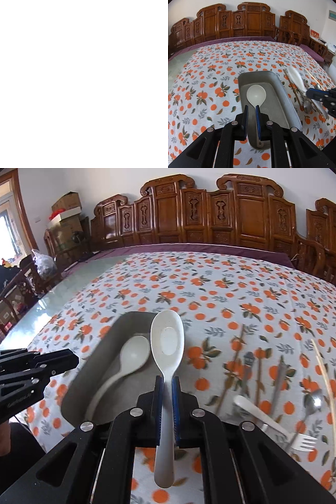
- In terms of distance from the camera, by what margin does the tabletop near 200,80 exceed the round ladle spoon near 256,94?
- approximately 56 millimetres
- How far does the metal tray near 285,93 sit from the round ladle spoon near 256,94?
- approximately 83 millimetres
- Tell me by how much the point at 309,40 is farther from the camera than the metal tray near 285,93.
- approximately 928 millimetres
